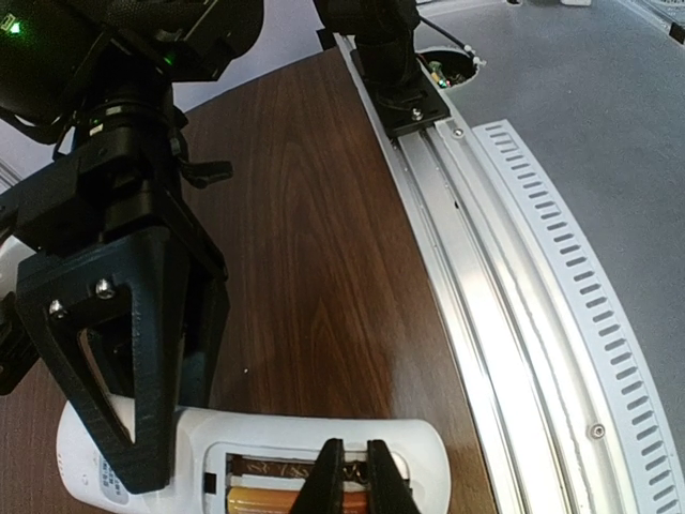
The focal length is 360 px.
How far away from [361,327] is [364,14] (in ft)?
0.898

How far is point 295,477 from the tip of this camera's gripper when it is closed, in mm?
20

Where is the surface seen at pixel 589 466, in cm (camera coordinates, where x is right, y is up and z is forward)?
(14.9, -12.5, 16.9)

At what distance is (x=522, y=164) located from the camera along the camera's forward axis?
0.283 meters

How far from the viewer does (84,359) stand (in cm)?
9.5

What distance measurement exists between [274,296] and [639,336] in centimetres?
28.3

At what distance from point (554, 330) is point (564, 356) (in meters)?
0.019

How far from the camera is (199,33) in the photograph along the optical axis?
0.441 feet

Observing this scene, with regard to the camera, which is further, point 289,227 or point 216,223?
point 216,223

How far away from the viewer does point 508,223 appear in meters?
0.262

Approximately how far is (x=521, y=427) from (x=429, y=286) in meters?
0.120

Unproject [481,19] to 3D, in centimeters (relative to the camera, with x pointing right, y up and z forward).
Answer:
(18.7, 35.8, 41.3)

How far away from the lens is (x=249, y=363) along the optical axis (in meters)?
0.269

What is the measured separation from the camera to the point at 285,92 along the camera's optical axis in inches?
17.31

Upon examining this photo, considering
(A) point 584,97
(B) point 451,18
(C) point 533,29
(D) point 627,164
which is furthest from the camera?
(B) point 451,18

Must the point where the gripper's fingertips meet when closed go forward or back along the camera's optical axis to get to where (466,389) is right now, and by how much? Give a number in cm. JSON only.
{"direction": "forward", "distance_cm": 12.6}

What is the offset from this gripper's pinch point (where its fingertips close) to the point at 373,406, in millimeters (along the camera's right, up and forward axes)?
(13, -40, 137)

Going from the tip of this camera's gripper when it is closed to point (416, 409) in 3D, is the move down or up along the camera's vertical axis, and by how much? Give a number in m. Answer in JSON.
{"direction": "down", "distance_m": 0.040}

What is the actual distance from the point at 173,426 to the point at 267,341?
180 millimetres

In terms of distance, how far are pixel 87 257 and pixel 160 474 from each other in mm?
70

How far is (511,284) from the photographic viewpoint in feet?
0.791

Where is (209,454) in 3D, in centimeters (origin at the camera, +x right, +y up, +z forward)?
(-4.3, -5.6, 9.3)

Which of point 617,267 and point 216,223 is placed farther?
point 216,223

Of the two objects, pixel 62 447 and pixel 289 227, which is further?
pixel 289 227

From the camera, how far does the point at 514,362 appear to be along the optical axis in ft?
0.712

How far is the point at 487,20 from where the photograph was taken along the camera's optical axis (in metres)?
0.409

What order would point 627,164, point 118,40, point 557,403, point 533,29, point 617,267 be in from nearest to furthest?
point 118,40 < point 557,403 < point 617,267 < point 627,164 < point 533,29
